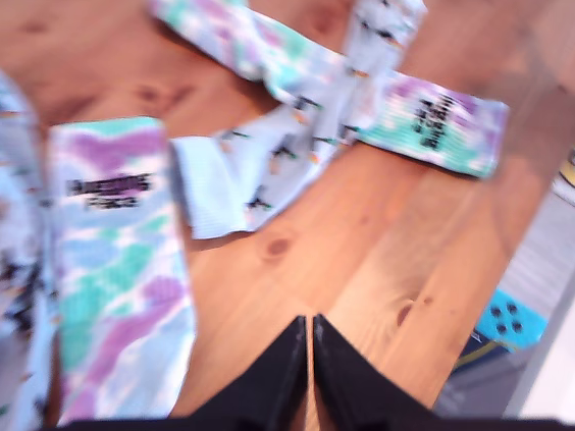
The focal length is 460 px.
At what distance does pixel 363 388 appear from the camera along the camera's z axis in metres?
0.088

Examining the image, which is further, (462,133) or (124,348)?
(462,133)

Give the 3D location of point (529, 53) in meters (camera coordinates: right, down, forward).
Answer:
(0.222, -0.148, 0.426)

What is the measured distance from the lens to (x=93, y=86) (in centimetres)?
36.3

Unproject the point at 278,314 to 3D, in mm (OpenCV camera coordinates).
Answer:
(-6, 65, 302)

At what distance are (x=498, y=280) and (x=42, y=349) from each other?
0.974ft

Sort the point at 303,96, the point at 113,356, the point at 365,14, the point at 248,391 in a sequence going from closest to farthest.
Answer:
the point at 248,391, the point at 113,356, the point at 303,96, the point at 365,14

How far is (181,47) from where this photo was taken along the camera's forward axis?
38.8 cm

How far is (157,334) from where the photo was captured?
0.277m

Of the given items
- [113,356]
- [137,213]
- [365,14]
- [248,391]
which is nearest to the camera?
[248,391]

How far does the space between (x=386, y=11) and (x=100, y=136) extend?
9.96 inches

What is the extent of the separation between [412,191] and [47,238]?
25.5 centimetres

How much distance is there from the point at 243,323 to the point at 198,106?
174 mm

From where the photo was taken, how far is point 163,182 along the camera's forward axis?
32.1cm

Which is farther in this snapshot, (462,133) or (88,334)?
(462,133)

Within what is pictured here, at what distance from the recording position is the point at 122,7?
0.399 m

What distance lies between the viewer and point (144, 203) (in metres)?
0.311

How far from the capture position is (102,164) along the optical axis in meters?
0.322

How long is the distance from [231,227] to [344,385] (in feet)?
0.748

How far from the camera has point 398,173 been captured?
357mm

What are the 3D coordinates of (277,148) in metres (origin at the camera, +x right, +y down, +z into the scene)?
(-0.007, -0.049, 0.335)

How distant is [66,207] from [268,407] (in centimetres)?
27.2

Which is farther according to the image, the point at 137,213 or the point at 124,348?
the point at 137,213
